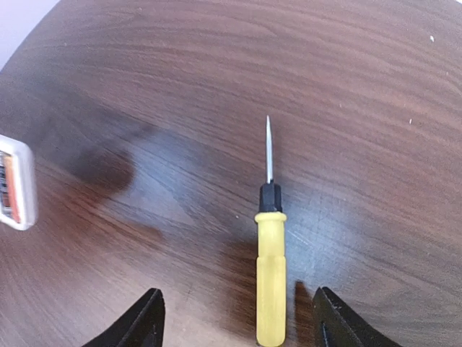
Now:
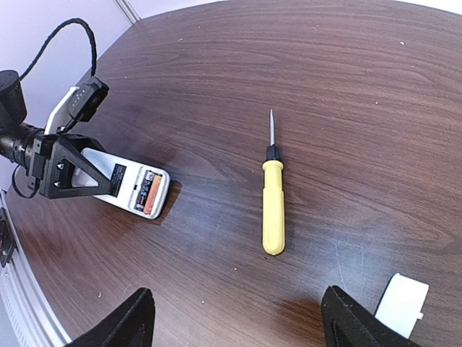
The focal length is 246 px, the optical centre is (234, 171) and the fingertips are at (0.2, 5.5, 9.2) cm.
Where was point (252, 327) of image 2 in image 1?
out of view
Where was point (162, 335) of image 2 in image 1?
out of view
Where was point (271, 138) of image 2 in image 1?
[267, 168]
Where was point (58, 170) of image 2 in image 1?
out of view
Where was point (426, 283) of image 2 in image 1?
out of view
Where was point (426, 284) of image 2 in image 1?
out of view
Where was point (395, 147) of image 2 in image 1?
[431, 192]
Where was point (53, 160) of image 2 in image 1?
out of view
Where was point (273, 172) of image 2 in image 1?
[274, 231]
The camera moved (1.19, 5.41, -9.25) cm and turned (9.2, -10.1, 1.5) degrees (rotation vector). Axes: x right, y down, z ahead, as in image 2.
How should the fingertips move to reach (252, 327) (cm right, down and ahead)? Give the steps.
Same point in image 1: out of view, so can't triangulate
Estimated depth ≈ 17.0 cm
Right of the camera ≈ 1.4 cm
Down from the camera ≈ 12.5 cm
Offset = (right, down, depth) − fingertips = (1.4, 12.5, 17.0) − (0.2, 5.5, 9.2) = (1.2, 7.0, 7.8) cm
Would the fingertips close on that exact spot? no
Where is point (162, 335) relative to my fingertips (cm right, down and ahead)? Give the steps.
Same point in image 1: out of view, so can't triangulate
Estimated depth ≈ 18.8 cm
Right of the camera ≈ -6.8 cm
Down from the camera ≈ 15.4 cm
Offset = (right, down, depth) − fingertips = (-6.8, 15.4, 18.8) − (0.2, 5.5, 9.2) = (-7.0, 9.9, 9.6) cm
Would the fingertips close on that exact spot? no
